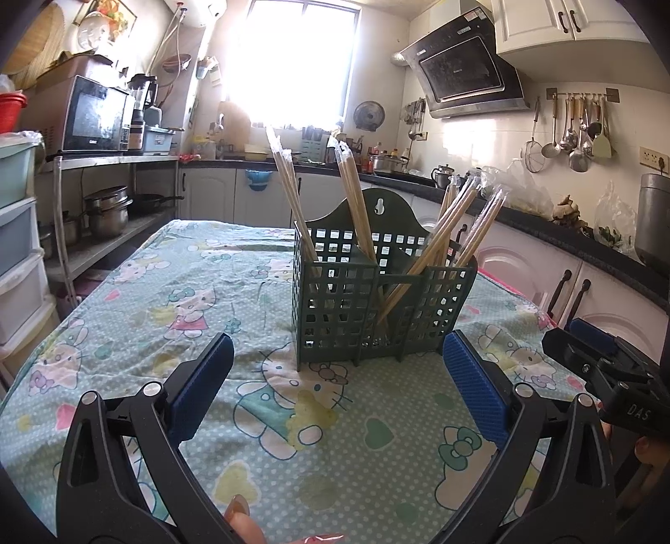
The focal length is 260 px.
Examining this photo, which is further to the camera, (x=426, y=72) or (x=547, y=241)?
(x=426, y=72)

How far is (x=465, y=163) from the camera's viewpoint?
140.4 centimetres

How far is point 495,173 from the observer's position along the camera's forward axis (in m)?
0.628

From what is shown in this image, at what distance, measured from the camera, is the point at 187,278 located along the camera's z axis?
0.345 meters

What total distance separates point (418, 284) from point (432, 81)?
1.832 metres

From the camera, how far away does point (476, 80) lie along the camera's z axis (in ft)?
3.295

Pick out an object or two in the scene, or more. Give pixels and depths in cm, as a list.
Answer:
- pale green cartoon-cat cloth (176, 301): 28.5 cm
- dark green lattice utensil holder (379, 301): 22.7 cm

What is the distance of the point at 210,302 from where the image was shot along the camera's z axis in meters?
0.300

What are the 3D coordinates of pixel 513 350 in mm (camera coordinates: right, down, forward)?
(242, 113, 275)

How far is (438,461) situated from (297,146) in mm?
2325

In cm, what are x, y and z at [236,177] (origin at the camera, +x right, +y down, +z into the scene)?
(-65.7, -60.0, 157.3)

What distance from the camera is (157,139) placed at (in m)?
1.115

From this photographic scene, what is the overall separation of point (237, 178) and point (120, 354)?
1615 millimetres

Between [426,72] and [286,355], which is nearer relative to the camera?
[286,355]

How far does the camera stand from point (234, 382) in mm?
194

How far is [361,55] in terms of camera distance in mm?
1873

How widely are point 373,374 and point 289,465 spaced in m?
0.123

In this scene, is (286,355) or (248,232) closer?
(286,355)
